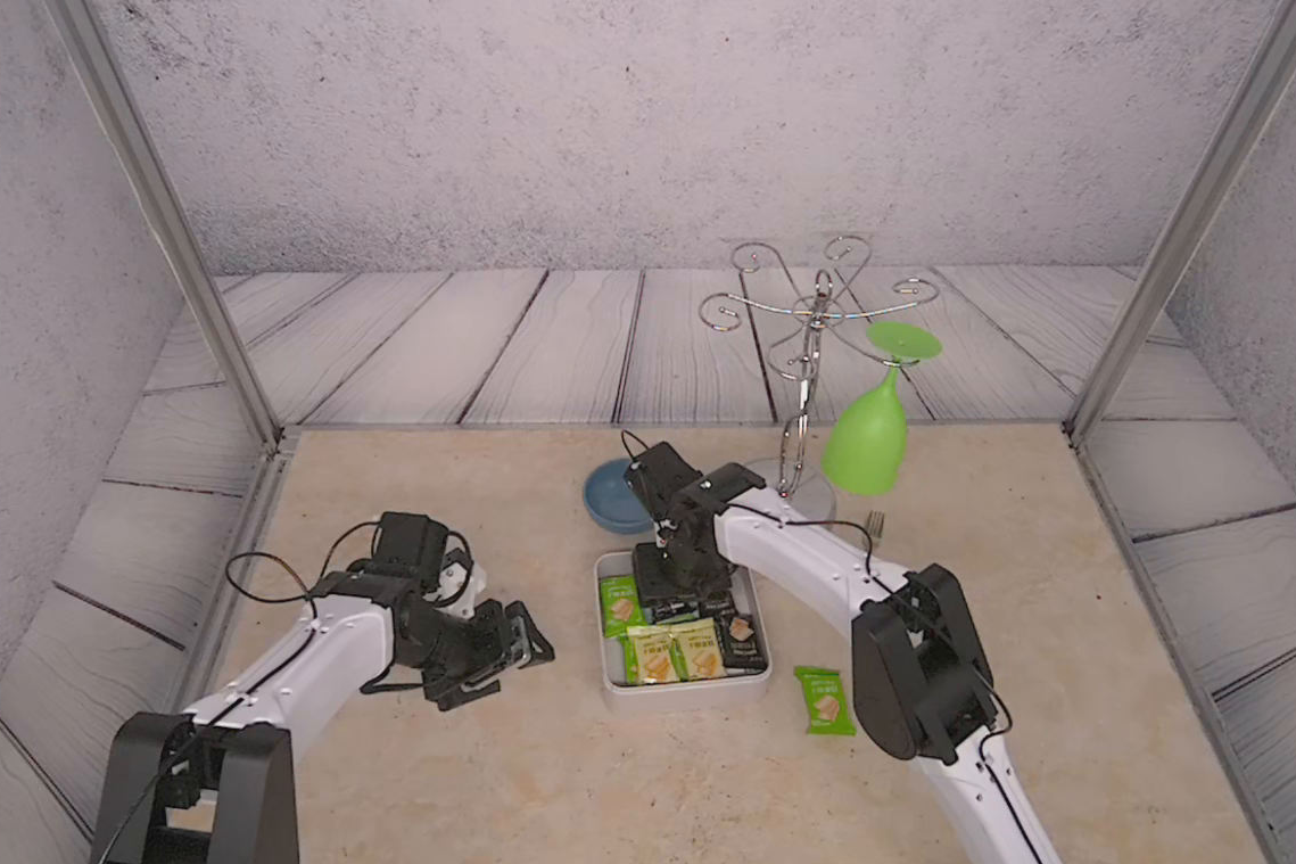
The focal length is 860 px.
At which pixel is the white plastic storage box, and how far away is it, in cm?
(749, 691), 95.5 cm
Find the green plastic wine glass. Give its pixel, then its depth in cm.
(865, 455), 90.5 cm
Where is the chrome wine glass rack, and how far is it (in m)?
(810, 313), 0.905 m
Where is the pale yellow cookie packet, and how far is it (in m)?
(695, 646), 0.971 m
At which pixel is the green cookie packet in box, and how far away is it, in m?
(621, 599), 1.012 m
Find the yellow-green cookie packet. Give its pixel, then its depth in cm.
(657, 661), 95.9 cm
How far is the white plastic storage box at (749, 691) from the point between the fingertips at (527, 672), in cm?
24.9
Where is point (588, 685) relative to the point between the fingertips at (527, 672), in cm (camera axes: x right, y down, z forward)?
6.0, 3.2, 7.9
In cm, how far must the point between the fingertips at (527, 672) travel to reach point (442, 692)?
10.8
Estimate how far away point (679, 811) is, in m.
0.883
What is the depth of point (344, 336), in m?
1.160
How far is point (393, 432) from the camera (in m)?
1.248
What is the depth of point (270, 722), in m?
0.488
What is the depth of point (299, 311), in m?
1.125
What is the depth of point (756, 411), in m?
1.258
